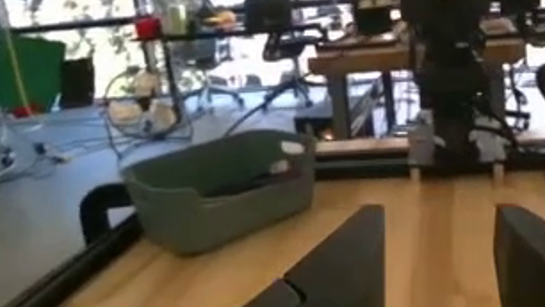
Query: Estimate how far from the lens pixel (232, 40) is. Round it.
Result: 4.25 m.
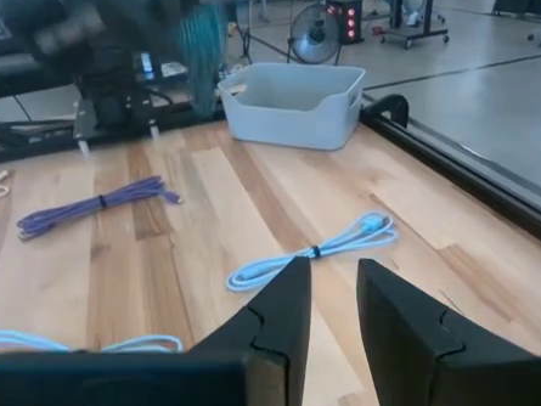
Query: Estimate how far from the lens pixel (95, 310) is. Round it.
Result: 0.34 m.
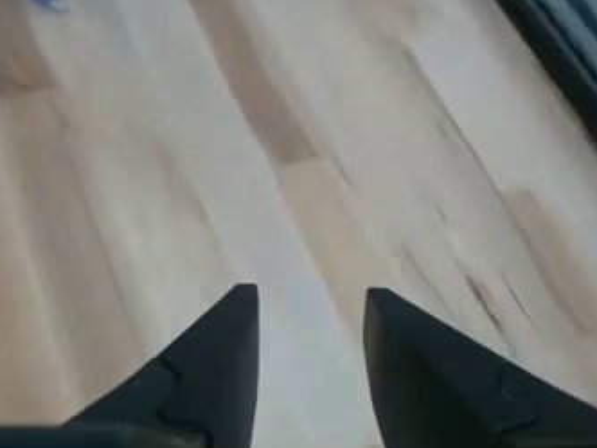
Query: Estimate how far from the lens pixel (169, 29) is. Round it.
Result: 0.35 m.
